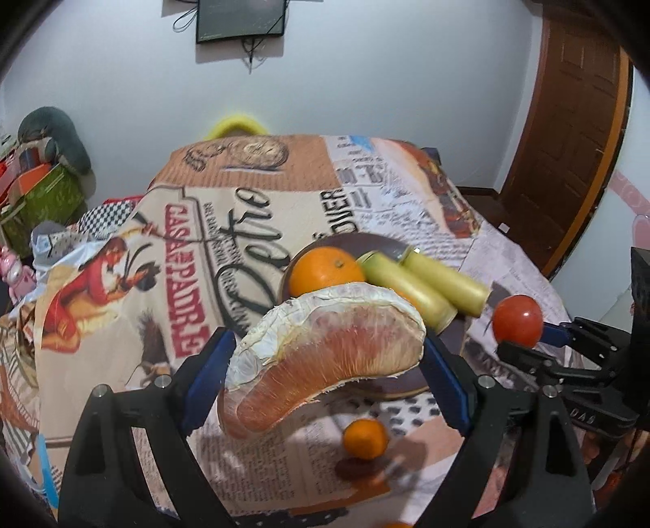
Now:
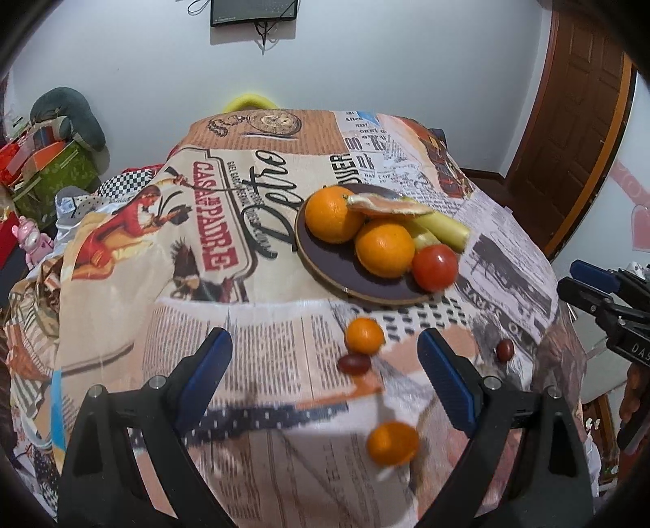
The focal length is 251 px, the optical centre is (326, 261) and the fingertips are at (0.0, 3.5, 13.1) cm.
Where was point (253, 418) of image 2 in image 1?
[245, 525]
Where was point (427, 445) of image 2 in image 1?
out of view
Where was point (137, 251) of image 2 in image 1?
[102, 324]
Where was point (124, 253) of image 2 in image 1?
[89, 325]
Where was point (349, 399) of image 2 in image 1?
[348, 504]
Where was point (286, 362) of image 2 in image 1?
[276, 468]
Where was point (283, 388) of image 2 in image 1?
[275, 495]
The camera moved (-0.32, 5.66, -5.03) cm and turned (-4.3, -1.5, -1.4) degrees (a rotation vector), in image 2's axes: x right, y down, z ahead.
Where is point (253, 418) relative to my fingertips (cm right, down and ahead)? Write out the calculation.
In image 1: (245, 525)
Lens distortion: too large to triangulate
Estimated depth ~ 15.3 cm
Right of the camera ~ -5.4 cm
Down from the camera ~ 11.6 cm
Offset = (right, down, depth) - fingertips = (-5.4, 11.6, 15.3) - (0.0, 3.5, 13.1) = (-5.4, 8.1, 2.2) cm
Is that point where the fingertips would close? no
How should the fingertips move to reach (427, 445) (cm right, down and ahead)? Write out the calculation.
In image 1: out of view, so can't triangulate
Estimated depth ~ 15.0 cm
Right of the camera ~ 8.3 cm
Down from the camera ~ 15.0 cm
Offset = (right, down, depth) - fingertips = (8.3, 15.0, 15.0) - (0.0, 3.5, 13.1) = (8.3, 11.5, 1.9) cm
Is that point where the fingertips would close? no
